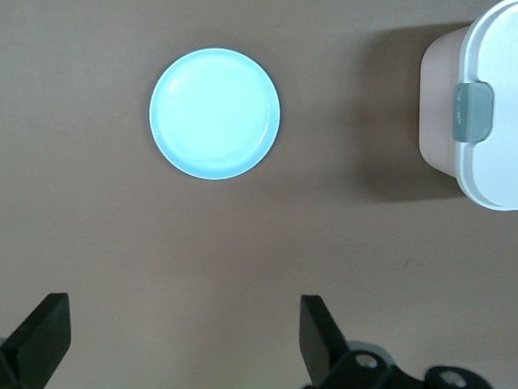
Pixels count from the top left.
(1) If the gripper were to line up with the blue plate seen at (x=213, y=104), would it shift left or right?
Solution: Right
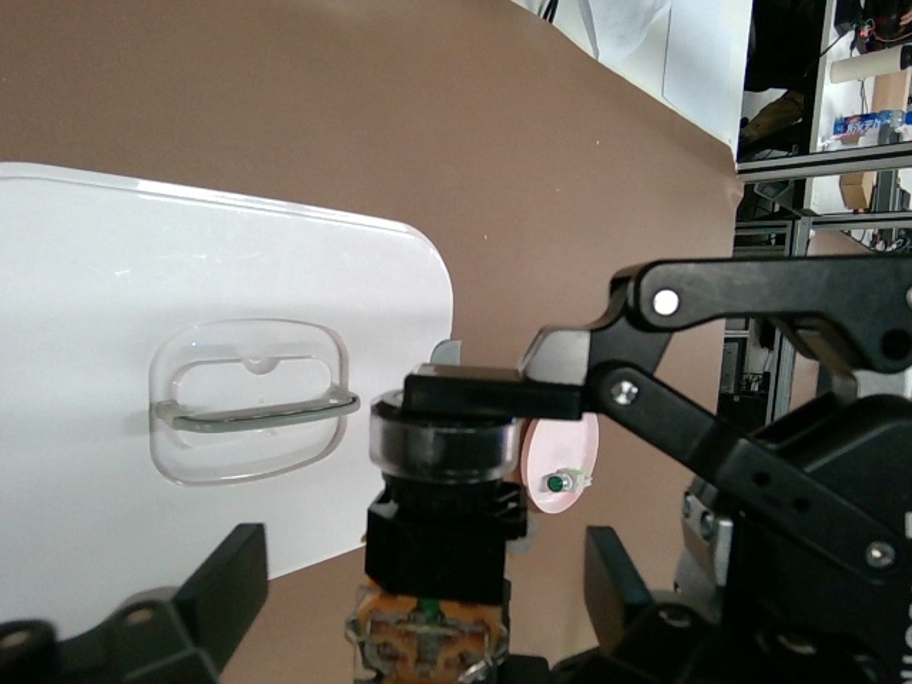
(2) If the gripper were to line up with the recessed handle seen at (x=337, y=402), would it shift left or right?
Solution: Left
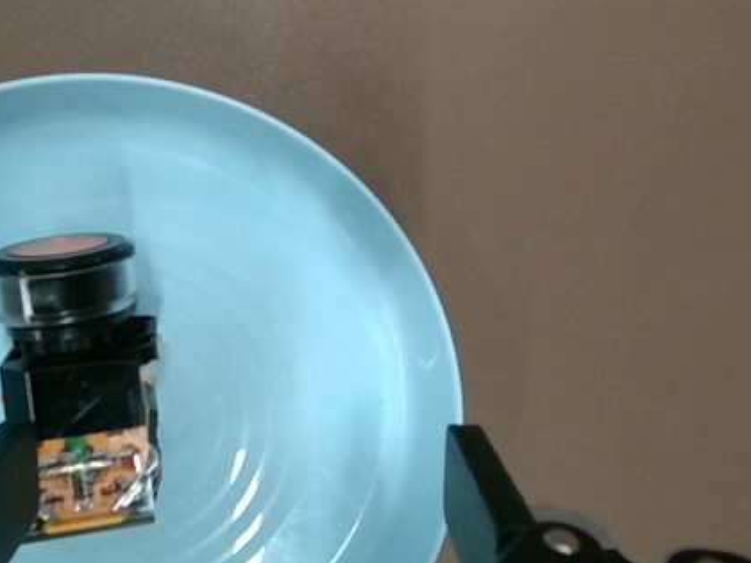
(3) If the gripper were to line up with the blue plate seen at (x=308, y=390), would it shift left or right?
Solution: Right
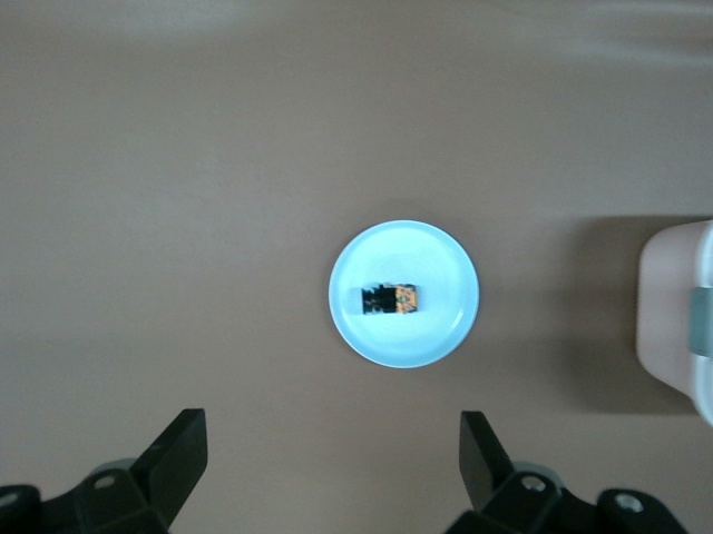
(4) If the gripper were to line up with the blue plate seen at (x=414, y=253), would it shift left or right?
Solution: Right
